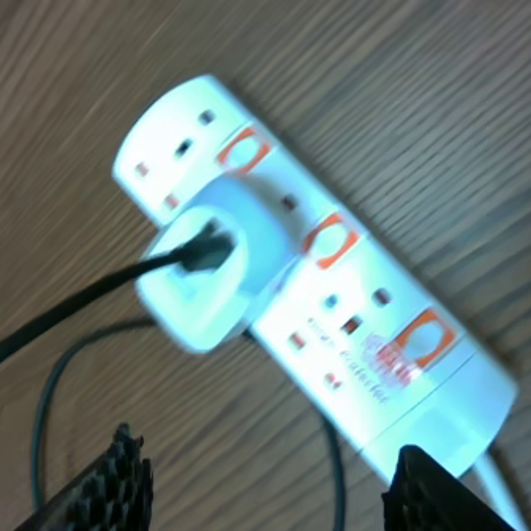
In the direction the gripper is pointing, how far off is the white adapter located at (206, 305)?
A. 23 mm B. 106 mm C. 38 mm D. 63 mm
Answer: B.
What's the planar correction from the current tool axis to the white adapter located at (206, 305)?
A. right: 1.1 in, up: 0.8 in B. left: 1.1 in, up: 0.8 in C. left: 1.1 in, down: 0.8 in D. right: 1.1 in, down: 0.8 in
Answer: C.
